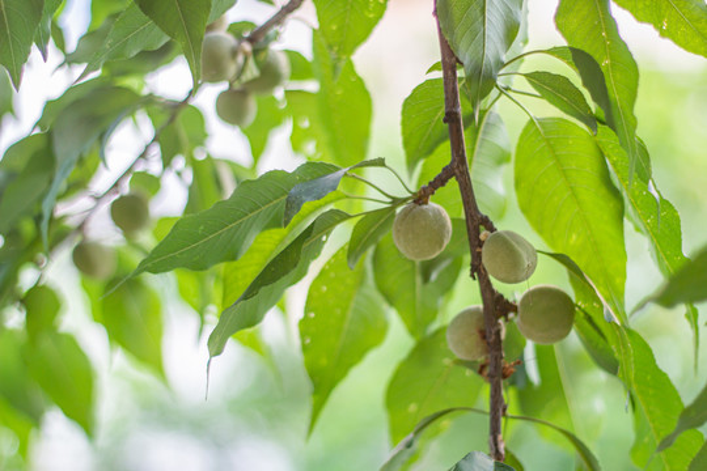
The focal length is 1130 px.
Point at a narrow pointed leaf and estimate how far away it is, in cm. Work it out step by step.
Position in the image: (228, 224)
Opposite edges: (134, 274), (327, 164)
Span in the image = √((327 − 134)² + (274 − 164)²) = 222 px
Physical span ≈ 9.8 cm
Distance = focal length × physical span / span in the image = 1130 × 9.8 / 222 = 49.9 cm
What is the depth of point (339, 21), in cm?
52.6
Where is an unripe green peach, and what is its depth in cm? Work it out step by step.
Position in the image: (422, 230)
Opposite edges: (396, 246), (447, 215)
Span in the image = √((447 − 396)² + (246 − 215)²) = 60 px
Physical span ≈ 2.6 cm
Distance = focal length × physical span / span in the image = 1130 × 2.6 / 60 = 49.0 cm
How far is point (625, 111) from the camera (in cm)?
45.4
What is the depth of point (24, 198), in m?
0.610
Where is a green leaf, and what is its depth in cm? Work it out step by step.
Position in the image: (653, 223)
Opposite edges: (604, 128), (695, 359)
Span in the image = √((695 − 604)² + (359 − 128)²) = 248 px
Physical span ≈ 10.9 cm
Distance = focal length × physical span / span in the image = 1130 × 10.9 / 248 = 49.7 cm
